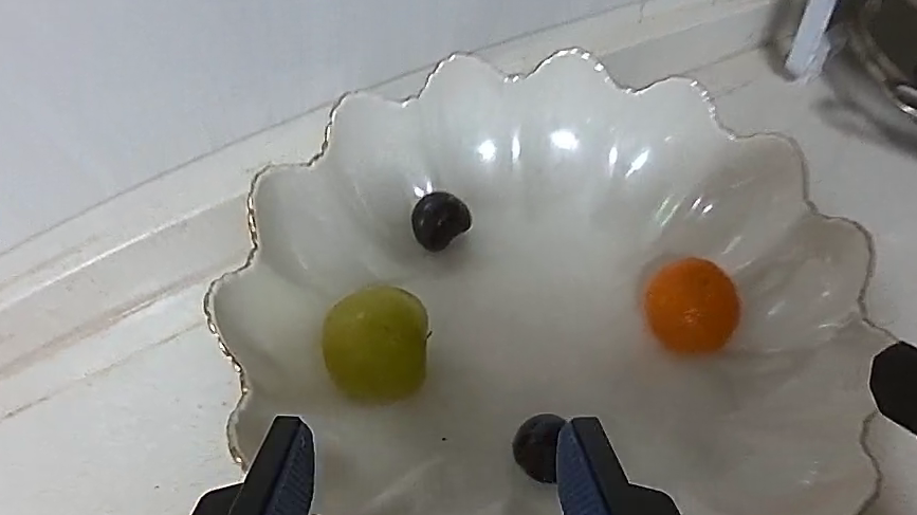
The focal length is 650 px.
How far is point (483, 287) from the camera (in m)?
0.320
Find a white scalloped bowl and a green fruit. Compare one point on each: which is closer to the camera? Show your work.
White scalloped bowl: at (586, 182), depth ~ 33.9 cm
Green fruit: at (374, 334), depth ~ 25.6 cm
Depths: 25.6 < 33.9
Closer: green fruit
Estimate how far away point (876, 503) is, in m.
0.246
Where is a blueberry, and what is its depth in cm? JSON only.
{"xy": [538, 435], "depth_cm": 24.8}
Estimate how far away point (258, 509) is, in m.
0.089
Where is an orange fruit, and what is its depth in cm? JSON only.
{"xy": [692, 306], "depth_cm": 27.2}
